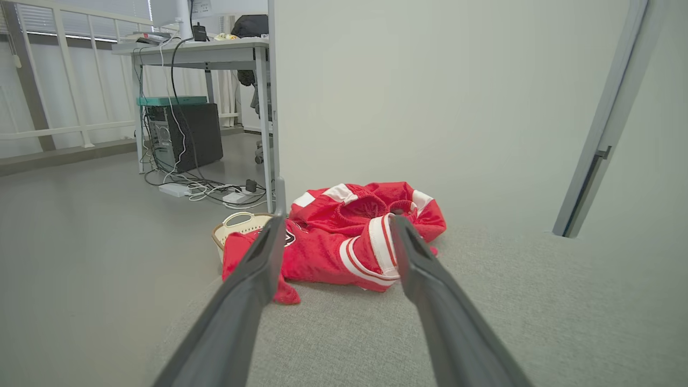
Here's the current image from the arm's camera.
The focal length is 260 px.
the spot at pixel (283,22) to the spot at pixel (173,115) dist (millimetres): 1225
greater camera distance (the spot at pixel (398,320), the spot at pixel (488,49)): spot at pixel (488,49)
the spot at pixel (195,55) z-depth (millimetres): 1235
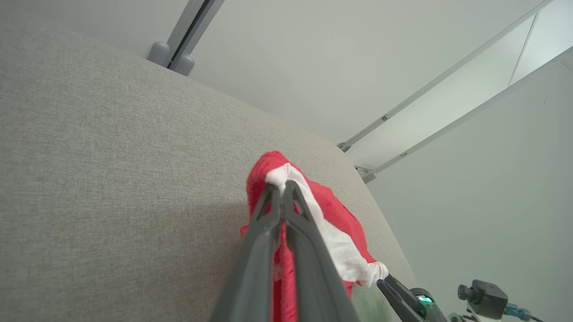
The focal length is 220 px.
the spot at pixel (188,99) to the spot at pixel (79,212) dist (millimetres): 224
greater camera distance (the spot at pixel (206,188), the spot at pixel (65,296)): spot at pixel (206,188)
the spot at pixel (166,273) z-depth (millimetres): 162
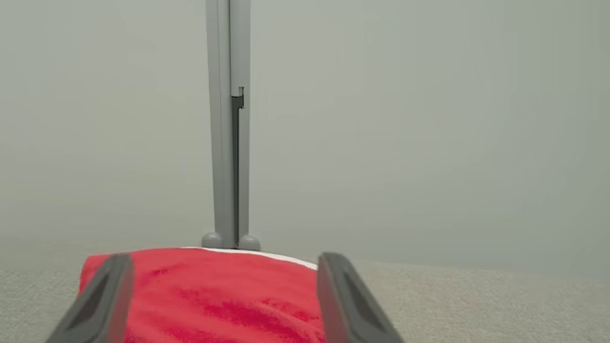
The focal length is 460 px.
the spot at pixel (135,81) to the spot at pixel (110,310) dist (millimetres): 753
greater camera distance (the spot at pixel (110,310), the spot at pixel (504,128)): spot at pixel (504,128)
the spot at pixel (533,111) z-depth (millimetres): 756
